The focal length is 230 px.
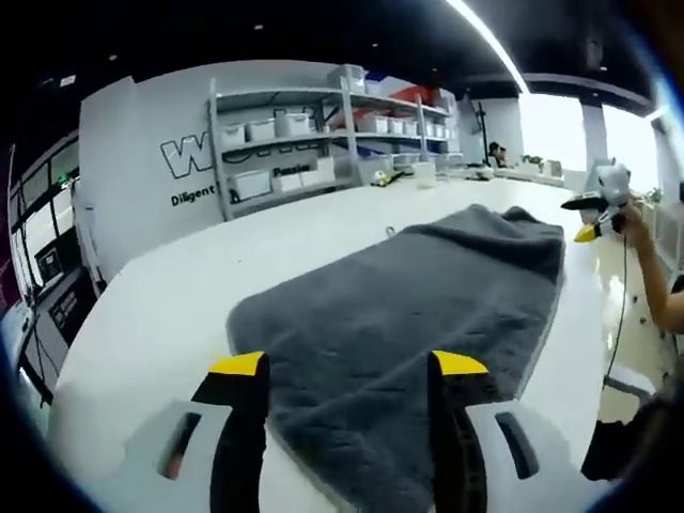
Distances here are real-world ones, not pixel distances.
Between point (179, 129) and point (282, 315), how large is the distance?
2.73 meters

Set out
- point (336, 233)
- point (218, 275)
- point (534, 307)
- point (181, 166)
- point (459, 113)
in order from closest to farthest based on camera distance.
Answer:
point (534, 307)
point (218, 275)
point (336, 233)
point (181, 166)
point (459, 113)

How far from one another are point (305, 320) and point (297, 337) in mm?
29

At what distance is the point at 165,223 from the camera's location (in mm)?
1916

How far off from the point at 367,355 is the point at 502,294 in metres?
0.18

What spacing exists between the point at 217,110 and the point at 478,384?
2.84 metres

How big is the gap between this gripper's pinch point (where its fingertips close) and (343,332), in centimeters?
9.7

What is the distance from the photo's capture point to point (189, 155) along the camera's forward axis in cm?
190.2

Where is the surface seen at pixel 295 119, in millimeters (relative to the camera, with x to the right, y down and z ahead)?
(-518, -1386, 1975)

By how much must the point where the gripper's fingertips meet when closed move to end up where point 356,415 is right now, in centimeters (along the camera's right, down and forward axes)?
(1.0, 6.1, 0.6)

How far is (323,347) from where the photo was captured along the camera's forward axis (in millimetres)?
202

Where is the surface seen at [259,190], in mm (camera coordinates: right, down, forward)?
(-922, -682, 2214)

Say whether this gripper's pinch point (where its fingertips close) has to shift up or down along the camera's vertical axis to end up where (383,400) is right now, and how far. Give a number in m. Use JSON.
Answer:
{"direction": "down", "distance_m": 0.055}

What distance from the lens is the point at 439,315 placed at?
0.720ft

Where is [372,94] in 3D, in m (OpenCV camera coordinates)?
(0.352, -2.166, 2.492)

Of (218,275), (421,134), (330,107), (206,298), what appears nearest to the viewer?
(206,298)

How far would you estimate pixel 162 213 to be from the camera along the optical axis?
73.66 inches

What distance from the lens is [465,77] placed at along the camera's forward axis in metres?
3.14

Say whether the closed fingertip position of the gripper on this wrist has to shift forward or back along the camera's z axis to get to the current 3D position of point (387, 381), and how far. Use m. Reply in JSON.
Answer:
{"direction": "forward", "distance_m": 0.032}

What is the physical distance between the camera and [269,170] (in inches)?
100.81

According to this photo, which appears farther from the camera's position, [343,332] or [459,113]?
[459,113]

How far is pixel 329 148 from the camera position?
290.8 centimetres

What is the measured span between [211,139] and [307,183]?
4.226 feet

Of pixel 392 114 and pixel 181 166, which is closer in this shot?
pixel 181 166

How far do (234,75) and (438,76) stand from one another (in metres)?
3.76

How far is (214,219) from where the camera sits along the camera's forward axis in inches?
90.26

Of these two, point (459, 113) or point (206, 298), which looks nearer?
point (206, 298)
